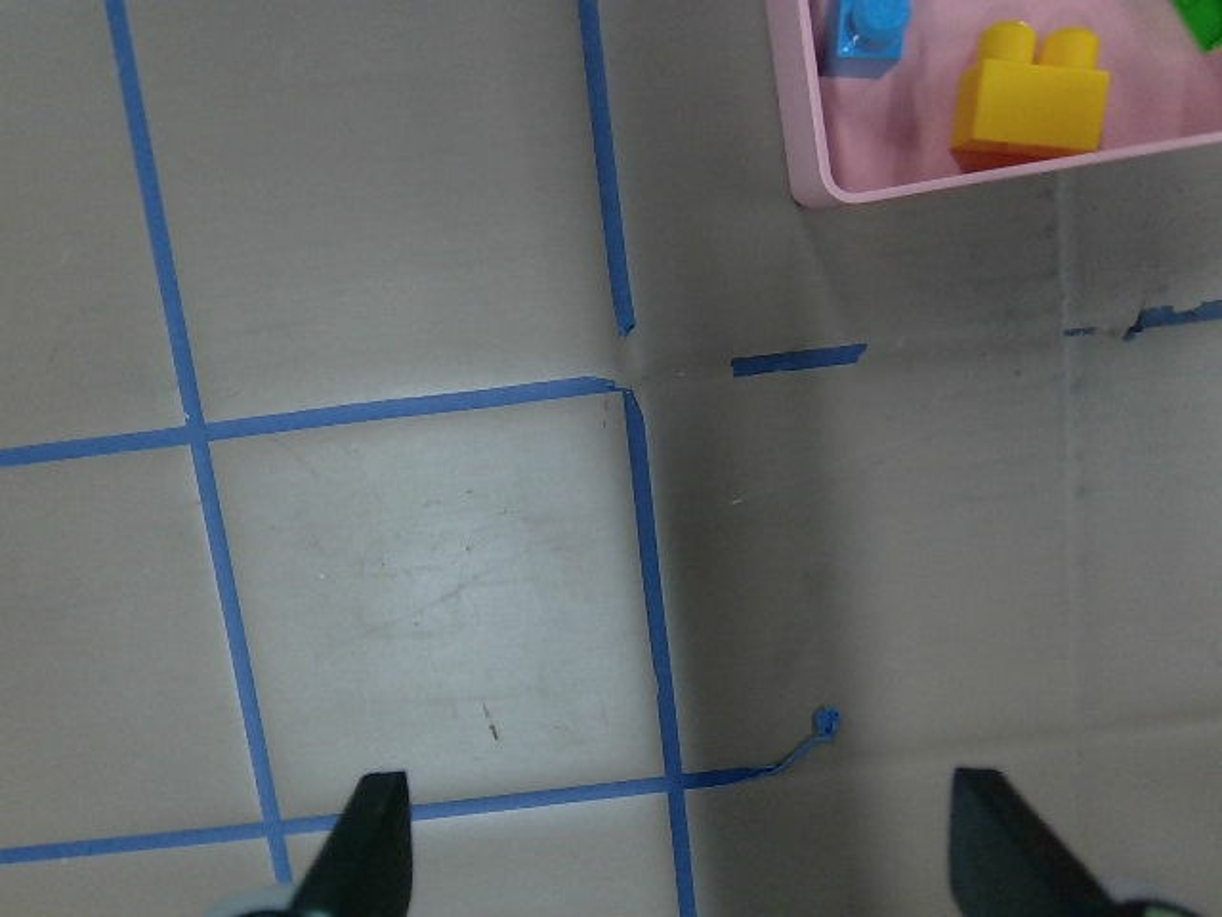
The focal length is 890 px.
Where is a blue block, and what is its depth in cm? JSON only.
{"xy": [867, 29], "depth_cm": 40.4}
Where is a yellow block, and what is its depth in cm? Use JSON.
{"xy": [1024, 109], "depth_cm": 43.2}
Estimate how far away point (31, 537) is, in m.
0.495
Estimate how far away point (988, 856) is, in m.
0.130
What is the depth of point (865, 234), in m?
0.473
